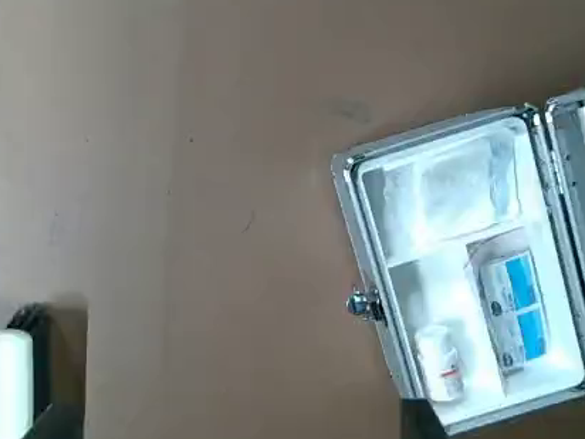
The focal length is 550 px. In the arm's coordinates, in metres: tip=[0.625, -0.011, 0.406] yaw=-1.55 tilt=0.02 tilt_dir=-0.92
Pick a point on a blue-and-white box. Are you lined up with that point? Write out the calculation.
Blue-and-white box: at (514, 309)
Spot straight below the gripper: (262, 225)
Error right in the picture ≈ 0.220 m
Error up in the picture ≈ -0.065 m
Picture right, in the arm's axes = (cos(yaw), sin(yaw)) = (cos(-1.55), sin(-1.55)) = (0.021, -1.000)
Picture up, in the arm's axes = (-sin(yaw), cos(yaw)) = (1.000, 0.021)
Move = error right × picture right + error up × picture up = 0.220 × (0.021, -1.000) + (-0.065) × (1.000, 0.021) = (-0.060, -0.221) m
Goal = tip + move = (0.625, -0.011) + (-0.060, -0.221) = (0.565, -0.232) m
Length of the move = √((-0.060)² + (-0.221)²) = 0.229 m
Lined up (within 0.02 m)? 0.229 ≥ 0.02, so no
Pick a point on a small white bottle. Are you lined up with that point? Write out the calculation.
Small white bottle: at (440, 361)
Spot straight below the gripper: (262, 225)
Error right in the picture ≈ 0.151 m
Error up in the picture ≈ -0.104 m
Picture right, in the arm's axes = (cos(yaw), sin(yaw)) = (cos(-1.55), sin(-1.55)) = (0.021, -1.000)
Picture up, in the arm's axes = (-sin(yaw), cos(yaw)) = (1.000, 0.021)
Move = error right × picture right + error up × picture up = 0.151 × (0.021, -1.000) + (-0.104) × (1.000, 0.021) = (-0.101, -0.153) m
Goal = tip + move = (0.625, -0.011) + (-0.101, -0.153) = (0.524, -0.164) m
Length of the move = √((-0.101)² + (-0.153)²) = 0.183 m
Lined up (within 0.02 m)? 0.183 ≥ 0.02, so no
